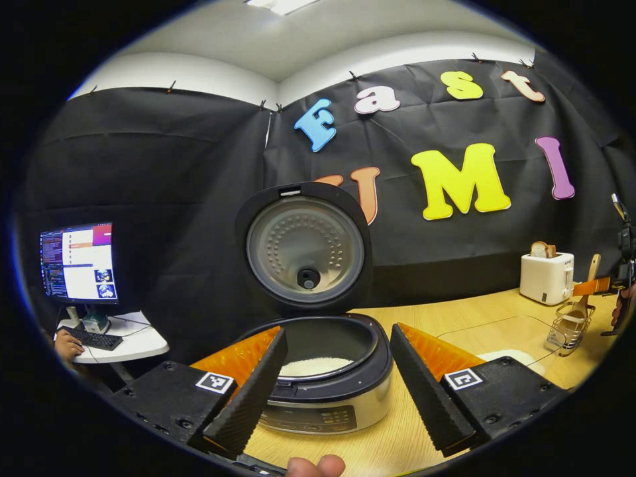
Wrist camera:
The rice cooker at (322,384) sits 0.17 m from the camera.
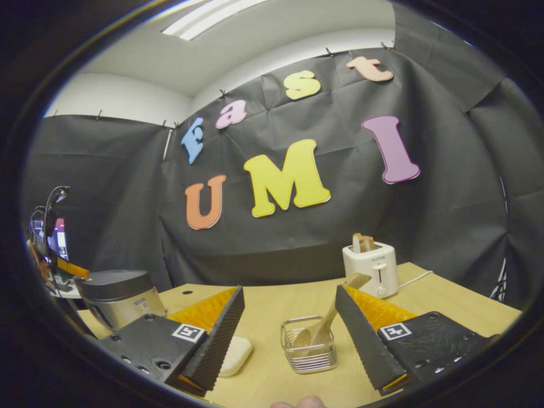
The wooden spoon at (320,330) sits 0.19 m from the camera.
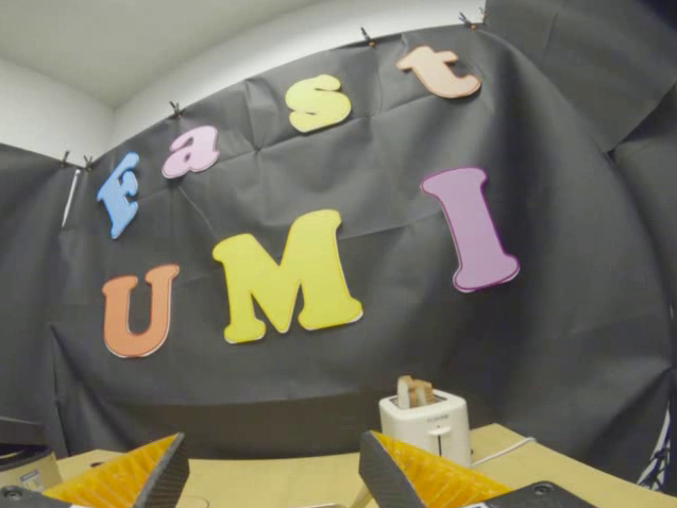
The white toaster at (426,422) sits 0.46 m from the camera.
